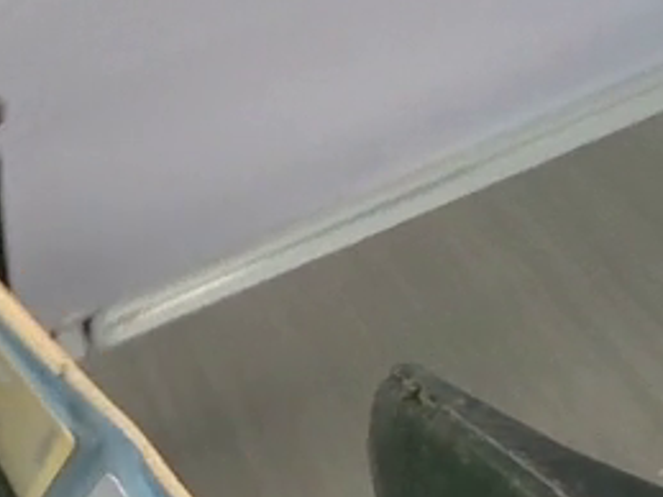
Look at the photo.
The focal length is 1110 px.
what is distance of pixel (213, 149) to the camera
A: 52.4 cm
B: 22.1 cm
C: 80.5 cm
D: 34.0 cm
C: 80.5 cm

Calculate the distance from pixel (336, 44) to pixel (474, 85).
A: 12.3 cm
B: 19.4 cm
A: 12.3 cm

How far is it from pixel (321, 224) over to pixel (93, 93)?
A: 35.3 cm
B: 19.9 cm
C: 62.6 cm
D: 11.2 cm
B: 19.9 cm

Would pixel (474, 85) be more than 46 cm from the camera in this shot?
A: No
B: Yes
B: Yes

